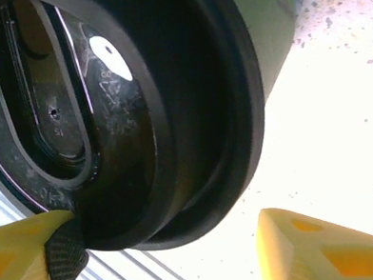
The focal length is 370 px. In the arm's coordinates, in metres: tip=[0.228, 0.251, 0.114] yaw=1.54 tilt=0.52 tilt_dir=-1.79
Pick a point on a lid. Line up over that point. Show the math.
Lid: at (187, 95)
Where the gripper would land: (165, 226)
Gap right in the image ≈ 0.009 m
Gap up in the image ≈ 0.040 m
Image right, in the arm's axes = (cos(yaw), sin(yaw)) = (cos(1.54), sin(1.54)) = (0.031, 1.000)
Image up, in the arm's axes = (-sin(yaw), cos(yaw)) = (-1.000, 0.031)
Move = gap right · image right + gap up · image up = 0.009 · (0.031, 1.000) + 0.040 · (-1.000, 0.031) = (-0.040, 0.010) m
Target = tip + move = (0.228, 0.251) + (-0.040, 0.010) = (0.188, 0.261) m
Length of the move = √((-0.040)² + 0.010²) = 0.041 m
Lined up to begin with (within 0.02 m)? 0.041 ≥ 0.02, so no
